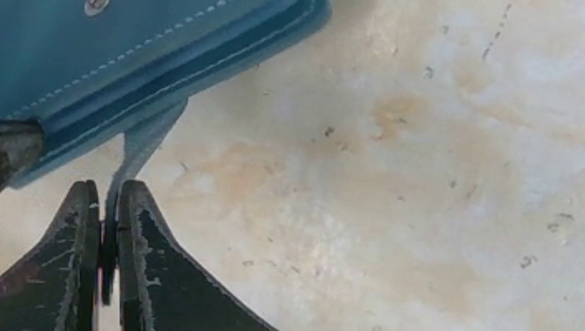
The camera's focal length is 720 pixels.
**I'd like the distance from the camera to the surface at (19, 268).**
roughly 93 mm

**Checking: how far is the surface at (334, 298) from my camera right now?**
roughly 224 mm

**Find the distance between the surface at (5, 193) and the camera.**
roughly 246 mm

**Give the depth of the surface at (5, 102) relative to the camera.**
roughly 186 mm

